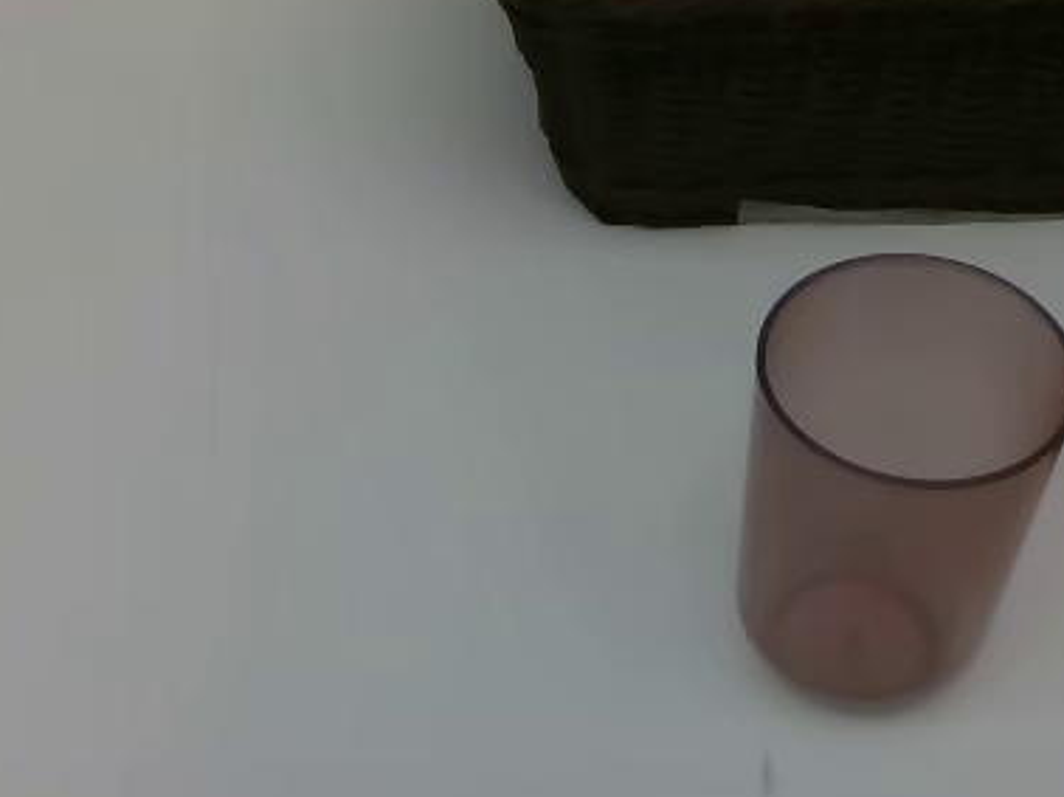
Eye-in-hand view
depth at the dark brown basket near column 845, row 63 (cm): 47.3
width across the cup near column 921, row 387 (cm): 6.3
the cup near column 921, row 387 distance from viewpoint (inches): 15.5
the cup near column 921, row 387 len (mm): 109
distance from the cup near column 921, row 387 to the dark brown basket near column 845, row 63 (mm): 125
